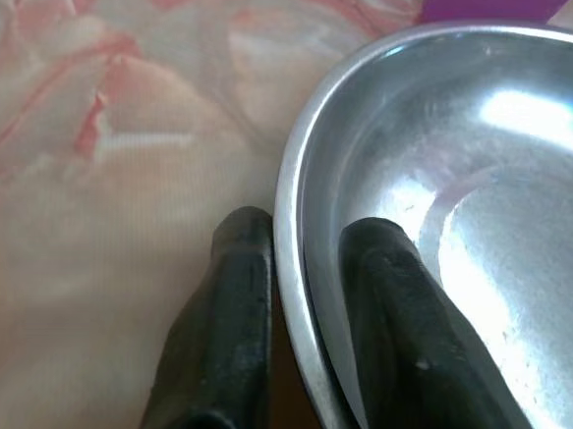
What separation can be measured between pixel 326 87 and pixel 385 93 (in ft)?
0.093

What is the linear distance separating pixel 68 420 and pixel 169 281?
0.040m

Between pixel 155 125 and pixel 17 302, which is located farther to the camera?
pixel 155 125

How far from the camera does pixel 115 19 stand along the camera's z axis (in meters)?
0.173

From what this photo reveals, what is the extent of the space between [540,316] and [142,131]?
143 mm

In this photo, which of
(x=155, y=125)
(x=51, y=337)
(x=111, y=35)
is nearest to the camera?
(x=51, y=337)

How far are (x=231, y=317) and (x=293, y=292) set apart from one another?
2.3cm

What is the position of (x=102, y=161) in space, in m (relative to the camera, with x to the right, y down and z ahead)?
(-0.061, -0.018, 0.132)

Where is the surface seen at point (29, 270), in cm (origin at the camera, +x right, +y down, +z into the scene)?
(-7.1, 1.6, 10.9)

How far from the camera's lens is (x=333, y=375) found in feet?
0.240

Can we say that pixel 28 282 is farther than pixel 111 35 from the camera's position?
No

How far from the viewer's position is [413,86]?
147 mm

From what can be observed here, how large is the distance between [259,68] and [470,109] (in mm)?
87

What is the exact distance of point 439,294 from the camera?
0.067 m

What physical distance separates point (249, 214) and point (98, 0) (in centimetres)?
14.4

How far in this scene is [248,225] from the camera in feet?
0.307

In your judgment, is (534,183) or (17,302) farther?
(534,183)

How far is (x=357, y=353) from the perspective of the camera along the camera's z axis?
2.95 inches

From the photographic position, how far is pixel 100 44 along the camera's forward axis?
162 mm

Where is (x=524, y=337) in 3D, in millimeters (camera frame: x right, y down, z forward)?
(69, 36, 116)

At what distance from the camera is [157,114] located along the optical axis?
147mm

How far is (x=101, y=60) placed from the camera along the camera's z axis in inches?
6.20

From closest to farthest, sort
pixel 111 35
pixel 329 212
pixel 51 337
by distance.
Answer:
pixel 51 337
pixel 329 212
pixel 111 35
